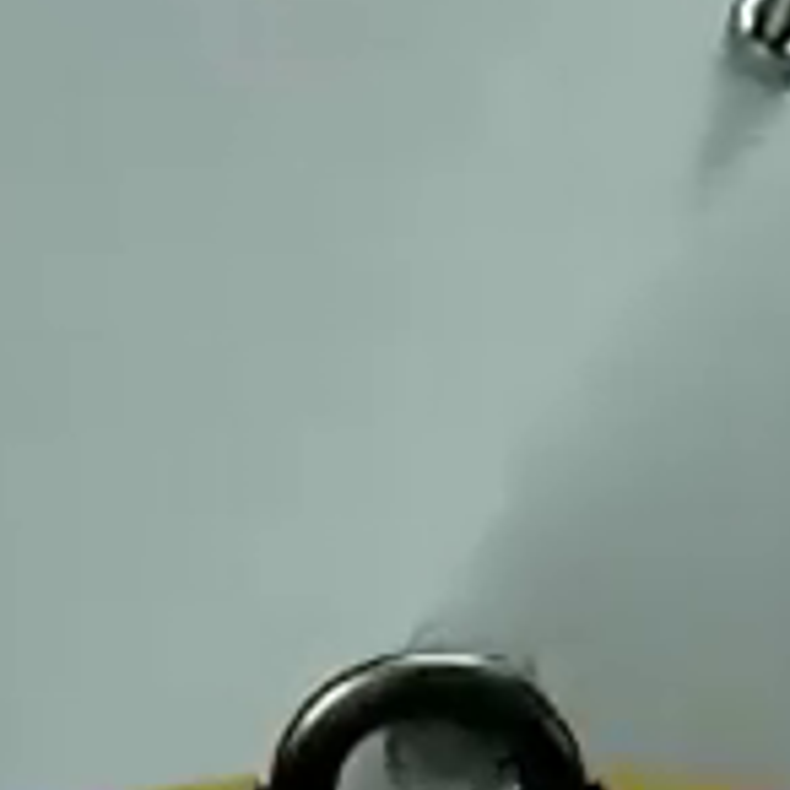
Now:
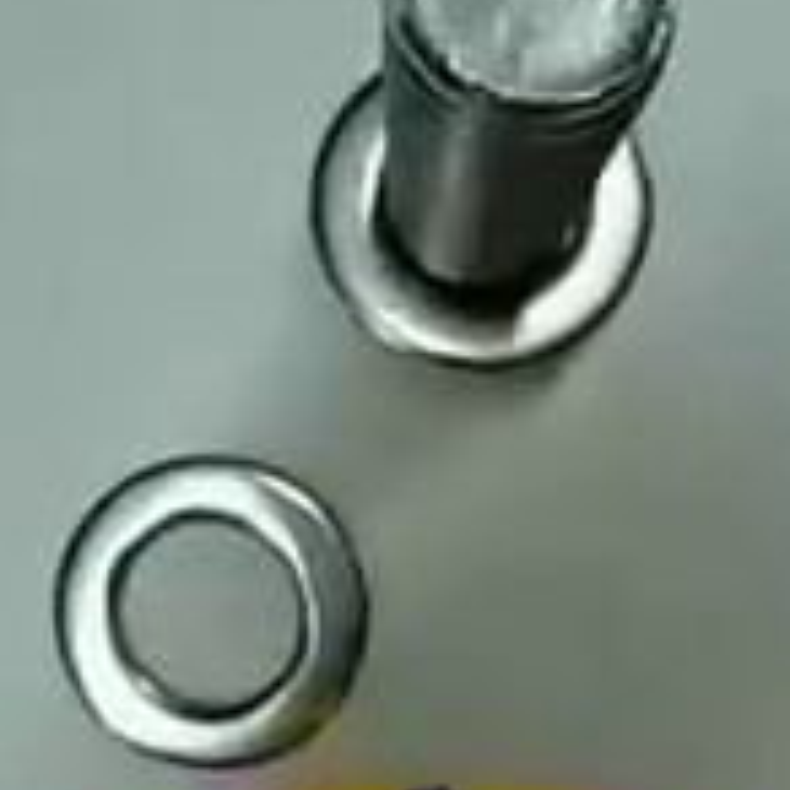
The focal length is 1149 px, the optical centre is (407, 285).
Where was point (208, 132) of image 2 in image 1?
[279, 648]
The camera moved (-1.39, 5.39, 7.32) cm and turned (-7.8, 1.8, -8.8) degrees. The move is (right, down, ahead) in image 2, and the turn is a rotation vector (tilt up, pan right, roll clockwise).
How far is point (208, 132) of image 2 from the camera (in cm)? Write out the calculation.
Match in image 1: (279, 648)
Lens distortion: too large to triangulate
Depth by eye ~ 14.1 cm
